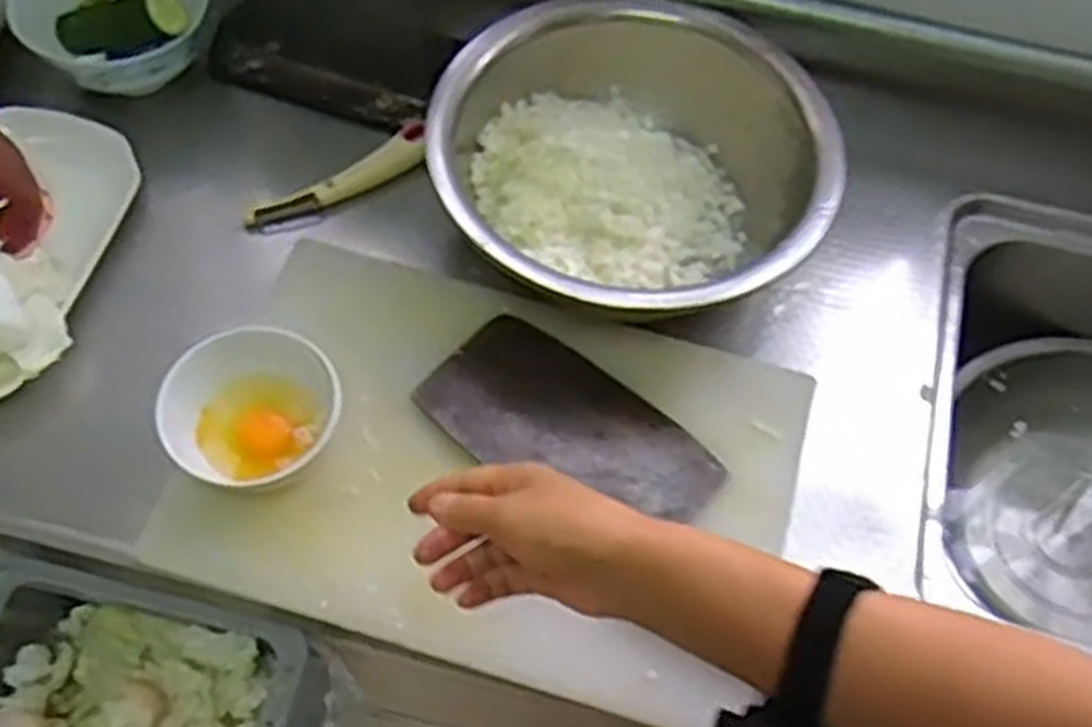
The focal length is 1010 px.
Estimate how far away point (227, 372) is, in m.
0.66
